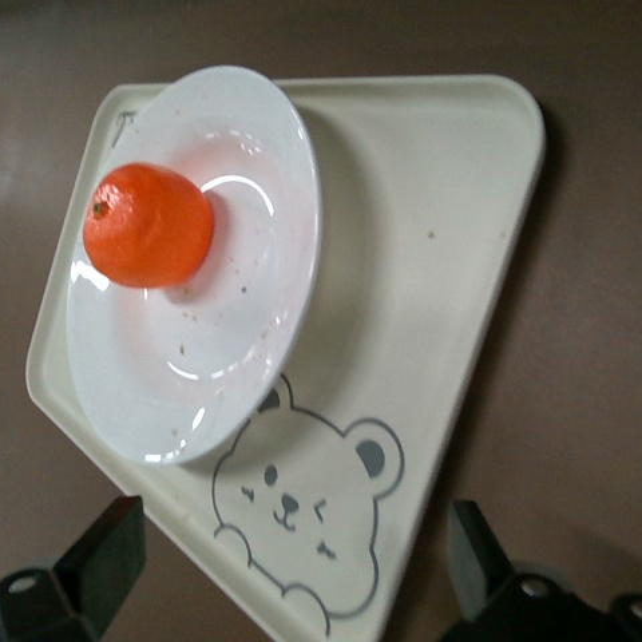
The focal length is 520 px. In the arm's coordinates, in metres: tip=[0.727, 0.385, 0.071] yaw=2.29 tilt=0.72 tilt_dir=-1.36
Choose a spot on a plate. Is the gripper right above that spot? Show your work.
Plate: at (237, 146)
Spot straight below the gripper: (406, 491)
Gap right in the image ≈ -0.098 m
Gap up in the image ≈ 0.191 m
Image right, in the arm's axes = (cos(yaw), sin(yaw)) = (cos(2.29), sin(2.29)) = (-0.659, 0.752)
Image up, in the arm's axes = (-sin(yaw), cos(yaw)) = (-0.752, -0.659)
Move = gap right × image right + gap up × image up = -0.098 × (-0.659, 0.752) + 0.191 × (-0.752, -0.659) = (-0.079, -0.200) m
Target = tip + move = (0.727, 0.385) + (-0.079, -0.200) = (0.648, 0.185) m
Distance to move = √((-0.079)² + (-0.200)²) = 0.215 m
Lined up (within 0.02 m)? 0.215 ≥ 0.02, so no
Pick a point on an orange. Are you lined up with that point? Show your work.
Orange: at (149, 224)
Spot straight below the gripper: (406, 491)
Gap right in the image ≈ -0.126 m
Gap up in the image ≈ 0.137 m
Image right, in the arm's axes = (cos(yaw), sin(yaw)) = (cos(2.29), sin(2.29)) = (-0.659, 0.752)
Image up, in the arm's axes = (-sin(yaw), cos(yaw)) = (-0.752, -0.659)
Move = gap right × image right + gap up × image up = -0.126 × (-0.659, 0.752) + 0.137 × (-0.752, -0.659) = (-0.020, -0.185) m
Target = tip + move = (0.727, 0.385) + (-0.020, -0.185) = (0.707, 0.200) m
Distance to move = √((-0.020)² + (-0.185)²) = 0.186 m
Lined up (within 0.02 m)? 0.186 ≥ 0.02, so no
